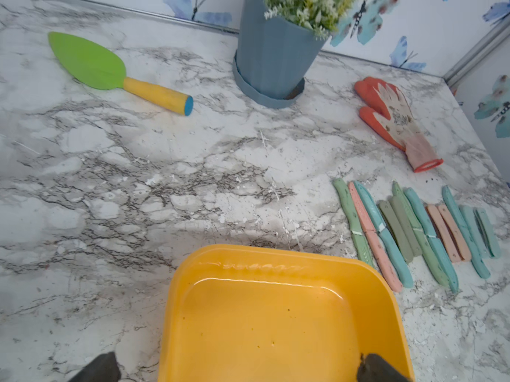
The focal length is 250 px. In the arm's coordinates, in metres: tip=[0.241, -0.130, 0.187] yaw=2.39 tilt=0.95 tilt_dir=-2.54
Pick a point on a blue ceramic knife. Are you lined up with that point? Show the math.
Blue ceramic knife: at (393, 251)
Going straight down, the gripper lands at: (183, 356)
Gap right in the image ~ 0.289 m
Gap up in the image ~ 0.125 m
Image right, in the arm's axes = (cos(yaw), sin(yaw)) = (cos(2.39), sin(2.39)) = (-0.731, 0.683)
Image up, in the arm's axes = (-sin(yaw), cos(yaw)) = (-0.683, -0.731)
Move = gap right * image right + gap up * image up = 0.289 * (-0.731, 0.683) + 0.125 * (-0.683, -0.731) = (-0.297, 0.106) m
New position = tip + move = (0.241, -0.130) + (-0.297, 0.106) = (-0.056, -0.024) m
Distance to move = sqrt((-0.297)**2 + 0.106**2) = 0.315 m
Lined up (within 0.02 m)? 0.315 >= 0.02, so no
